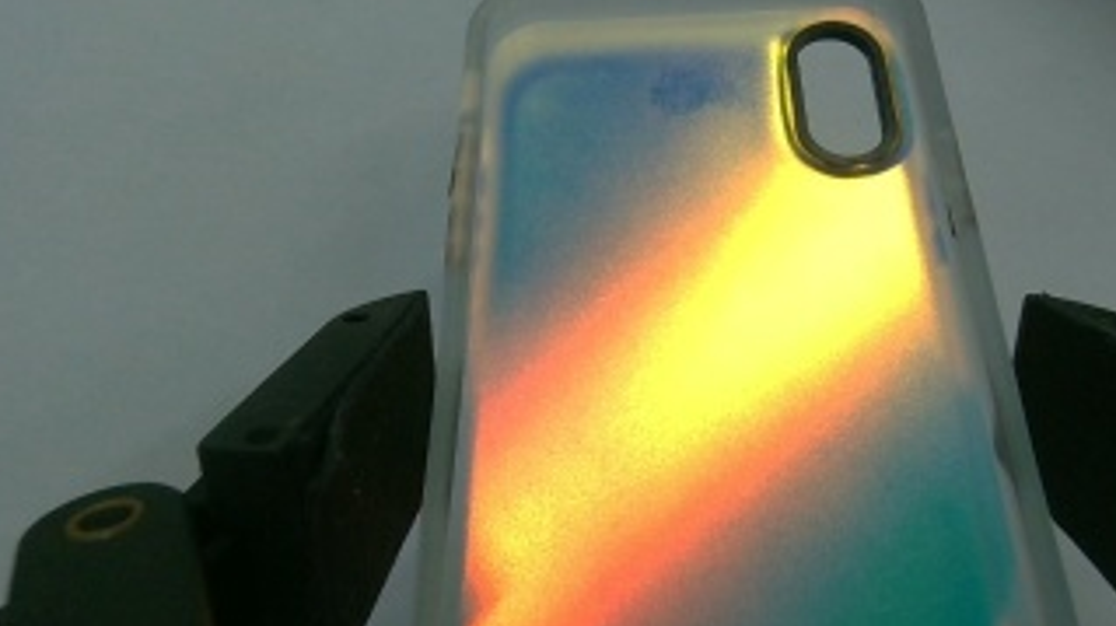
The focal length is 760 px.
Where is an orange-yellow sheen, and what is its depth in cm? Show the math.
Pixel: (725, 365)
Endpoints: (470, 575), (911, 197)
Span in the image = √((911 − 470)² + (575 − 197)²) = 581 px
True span ≈ 6.8 cm
Distance = focal length × true span / span in the image = 760 × 6.8 / 581 = 8.9 cm
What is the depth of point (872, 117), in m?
0.10
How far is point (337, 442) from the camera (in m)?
0.07
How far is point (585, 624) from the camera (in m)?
0.08
